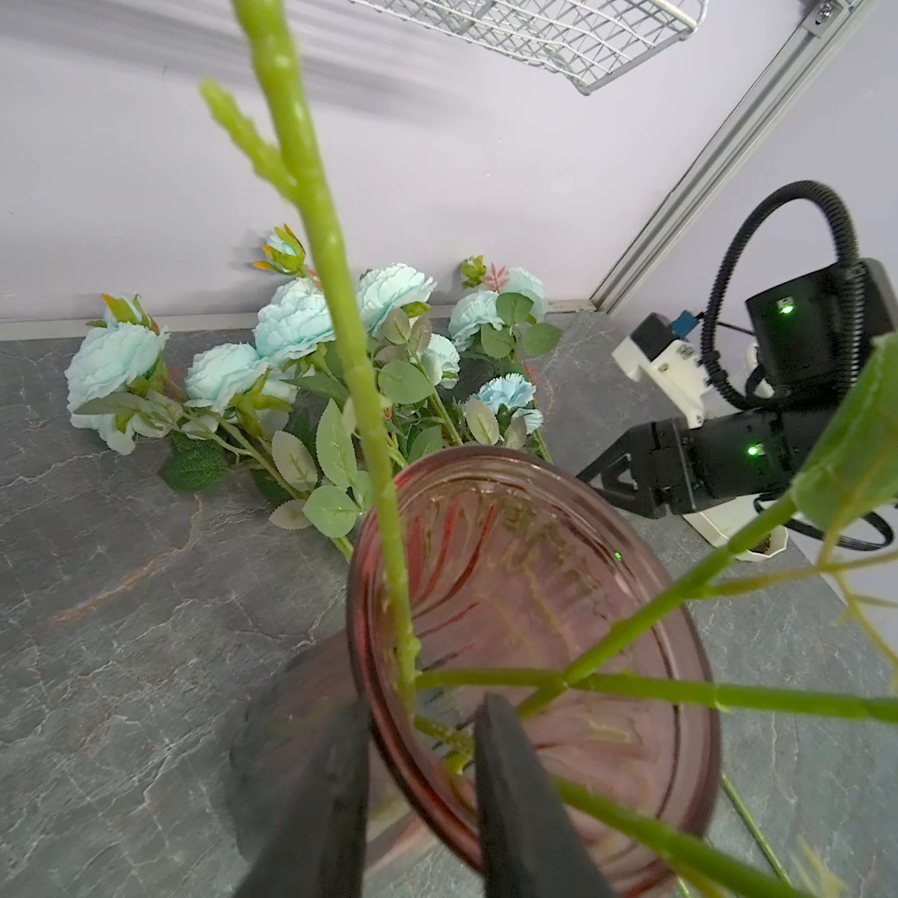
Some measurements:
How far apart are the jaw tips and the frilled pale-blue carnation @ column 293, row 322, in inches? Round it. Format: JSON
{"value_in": 12}
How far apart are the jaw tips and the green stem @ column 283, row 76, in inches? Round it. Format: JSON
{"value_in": 4}
